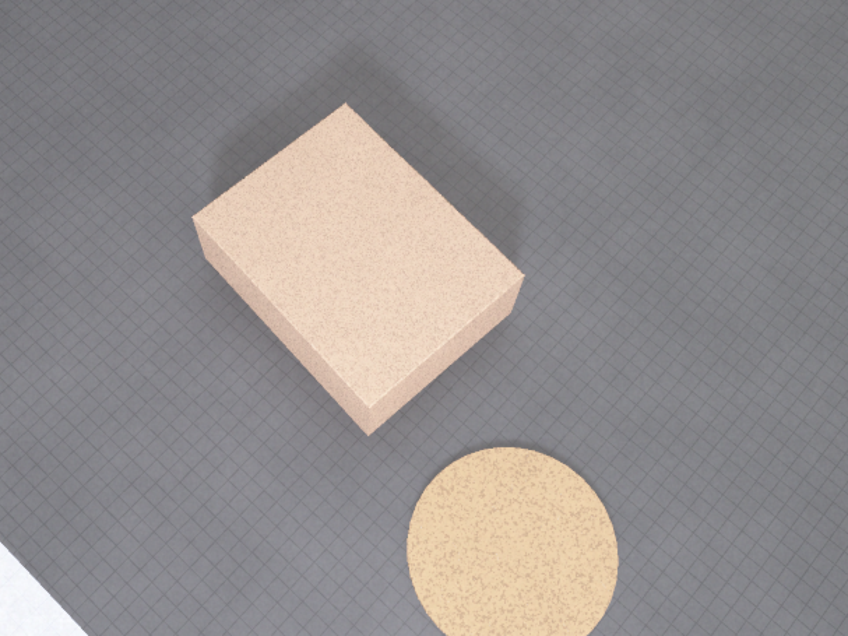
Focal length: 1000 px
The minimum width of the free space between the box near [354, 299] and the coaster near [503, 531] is 3.9 cm.
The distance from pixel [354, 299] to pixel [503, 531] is 13.8 cm.
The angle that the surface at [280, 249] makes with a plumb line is 90 deg.
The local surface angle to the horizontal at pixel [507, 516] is 0 deg.
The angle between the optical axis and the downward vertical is 22 deg.
